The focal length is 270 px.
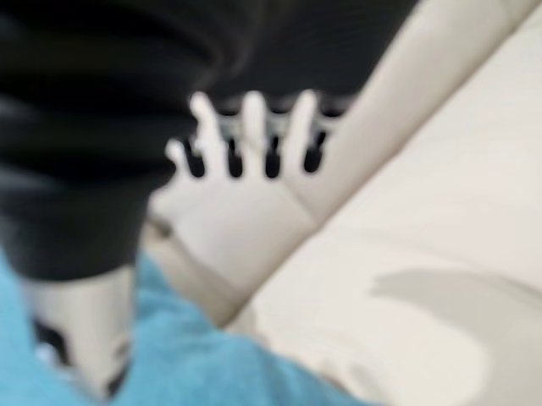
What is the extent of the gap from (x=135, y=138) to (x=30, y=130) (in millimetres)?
15

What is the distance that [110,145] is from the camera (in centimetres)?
4.7

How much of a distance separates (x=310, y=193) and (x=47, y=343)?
0.493m

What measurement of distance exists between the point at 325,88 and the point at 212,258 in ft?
1.513

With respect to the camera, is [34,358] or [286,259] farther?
[286,259]

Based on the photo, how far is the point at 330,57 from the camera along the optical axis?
7.2 cm

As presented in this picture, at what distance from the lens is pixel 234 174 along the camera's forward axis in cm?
16.5

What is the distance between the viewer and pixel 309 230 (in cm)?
52.2

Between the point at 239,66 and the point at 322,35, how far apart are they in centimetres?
2.1

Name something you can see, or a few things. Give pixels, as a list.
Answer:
- teal cushion (168, 356)

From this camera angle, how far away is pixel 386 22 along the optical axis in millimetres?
63

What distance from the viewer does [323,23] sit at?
0.200ft

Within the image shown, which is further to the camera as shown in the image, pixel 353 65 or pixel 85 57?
pixel 353 65

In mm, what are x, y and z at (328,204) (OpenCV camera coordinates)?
(138, -23, 527)

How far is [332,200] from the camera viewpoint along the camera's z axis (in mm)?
528

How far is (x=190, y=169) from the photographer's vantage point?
167 mm

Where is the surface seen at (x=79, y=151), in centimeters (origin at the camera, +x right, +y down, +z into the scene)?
(-3.0, -1.1, 4.6)

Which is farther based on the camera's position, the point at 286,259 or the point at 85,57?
the point at 286,259
